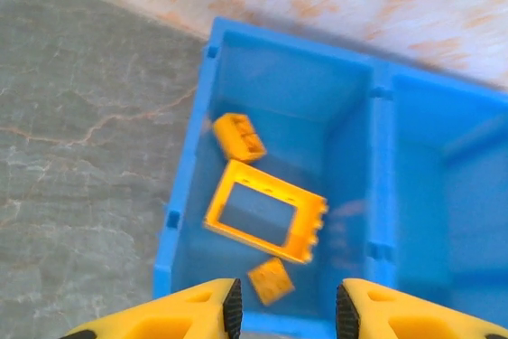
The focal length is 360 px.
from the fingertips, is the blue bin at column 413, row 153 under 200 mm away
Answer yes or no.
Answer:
No.
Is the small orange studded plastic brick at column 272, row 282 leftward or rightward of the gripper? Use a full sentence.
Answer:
The small orange studded plastic brick at column 272, row 282 lies to the gripper's left.
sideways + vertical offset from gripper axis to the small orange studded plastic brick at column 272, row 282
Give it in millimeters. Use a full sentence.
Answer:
To line the gripper up with the small orange studded plastic brick at column 272, row 282 in its own frame, it should move 15 mm to the left and 170 mm down.
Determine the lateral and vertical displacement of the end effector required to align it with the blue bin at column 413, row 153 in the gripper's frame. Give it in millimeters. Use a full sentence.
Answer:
The alignment correction needed for the blue bin at column 413, row 153 in gripper coordinates is 149 mm to the right and 102 mm down.
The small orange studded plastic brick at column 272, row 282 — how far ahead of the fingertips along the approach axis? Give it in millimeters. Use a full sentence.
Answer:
The along-axis distance from the fingertips to the small orange studded plastic brick at column 272, row 282 works out to 178 mm.
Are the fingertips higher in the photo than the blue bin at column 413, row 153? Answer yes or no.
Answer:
No.
